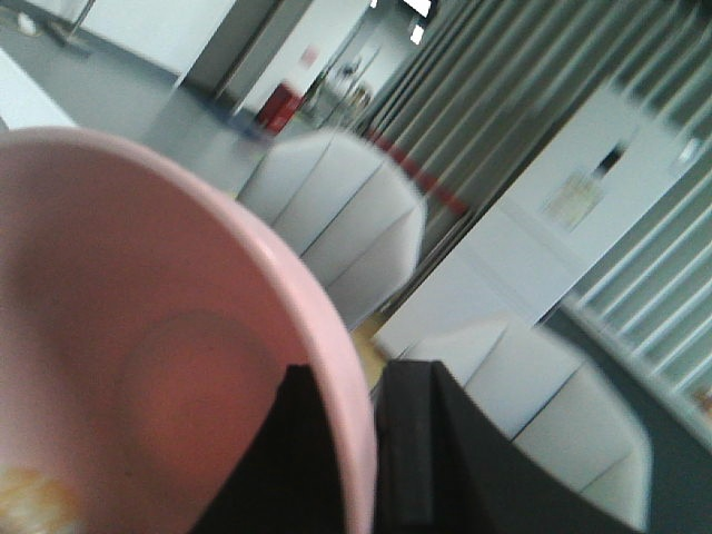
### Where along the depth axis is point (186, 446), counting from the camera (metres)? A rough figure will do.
Roughly 0.16 m.

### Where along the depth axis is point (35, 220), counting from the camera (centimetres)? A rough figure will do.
Roughly 13 cm.

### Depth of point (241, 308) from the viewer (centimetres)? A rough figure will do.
Roughly 15 cm.

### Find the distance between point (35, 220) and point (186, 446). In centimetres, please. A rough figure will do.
Roughly 7 cm.

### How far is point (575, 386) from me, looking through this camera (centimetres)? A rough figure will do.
Roughly 97 cm.

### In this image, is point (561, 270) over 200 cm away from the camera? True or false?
True.

